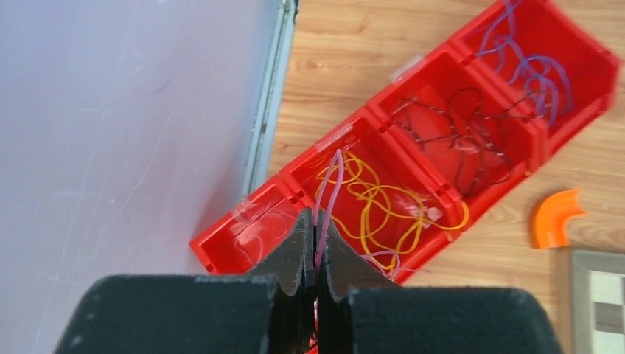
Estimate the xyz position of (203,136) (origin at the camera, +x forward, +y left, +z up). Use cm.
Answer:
(33.0, 12.0, 4.6)

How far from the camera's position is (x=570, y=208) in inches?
14.90

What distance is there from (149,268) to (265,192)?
130mm

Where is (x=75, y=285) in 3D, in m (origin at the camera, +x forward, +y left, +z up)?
(0.195, 0.150, -0.065)

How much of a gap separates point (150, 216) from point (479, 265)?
36.4 cm

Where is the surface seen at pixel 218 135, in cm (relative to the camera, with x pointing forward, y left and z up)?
(36.9, 11.5, 5.2)

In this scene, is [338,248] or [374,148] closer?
[338,248]

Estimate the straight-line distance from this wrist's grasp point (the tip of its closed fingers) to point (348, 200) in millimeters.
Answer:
258

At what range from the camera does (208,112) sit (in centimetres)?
33.6

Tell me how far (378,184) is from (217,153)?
20.0cm

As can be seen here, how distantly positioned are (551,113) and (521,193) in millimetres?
107

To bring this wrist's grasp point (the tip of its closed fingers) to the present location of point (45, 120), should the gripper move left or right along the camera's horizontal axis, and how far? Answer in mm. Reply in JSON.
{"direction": "left", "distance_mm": 137}

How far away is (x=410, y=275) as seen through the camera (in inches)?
14.02

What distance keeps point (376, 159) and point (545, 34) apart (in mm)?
250

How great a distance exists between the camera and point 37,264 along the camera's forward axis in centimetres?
16.7

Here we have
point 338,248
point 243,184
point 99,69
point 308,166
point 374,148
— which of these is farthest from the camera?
point 243,184

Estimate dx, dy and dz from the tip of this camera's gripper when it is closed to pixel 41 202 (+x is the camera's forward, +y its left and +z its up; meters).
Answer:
(0.015, 0.143, 0.006)

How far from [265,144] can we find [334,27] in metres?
0.20

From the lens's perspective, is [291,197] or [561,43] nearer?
[291,197]

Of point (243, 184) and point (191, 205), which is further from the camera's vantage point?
point (243, 184)

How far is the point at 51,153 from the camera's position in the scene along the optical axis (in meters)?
0.17

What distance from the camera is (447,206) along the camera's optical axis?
1.066 feet

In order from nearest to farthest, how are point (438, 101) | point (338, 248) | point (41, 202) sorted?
point (338, 248) → point (41, 202) → point (438, 101)

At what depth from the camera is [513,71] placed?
0.41 metres

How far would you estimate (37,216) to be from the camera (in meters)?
0.16

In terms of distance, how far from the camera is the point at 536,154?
352mm

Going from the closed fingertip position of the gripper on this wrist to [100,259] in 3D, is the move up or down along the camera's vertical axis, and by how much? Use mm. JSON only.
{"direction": "down", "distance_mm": 36}
